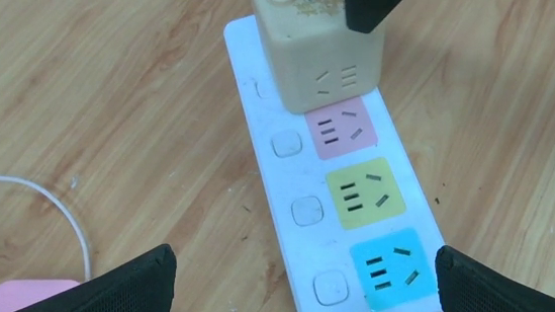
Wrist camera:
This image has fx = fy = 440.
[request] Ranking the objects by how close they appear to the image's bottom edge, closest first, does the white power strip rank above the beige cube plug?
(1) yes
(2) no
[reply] (1) yes
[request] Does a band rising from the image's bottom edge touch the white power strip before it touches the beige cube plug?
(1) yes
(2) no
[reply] (1) yes
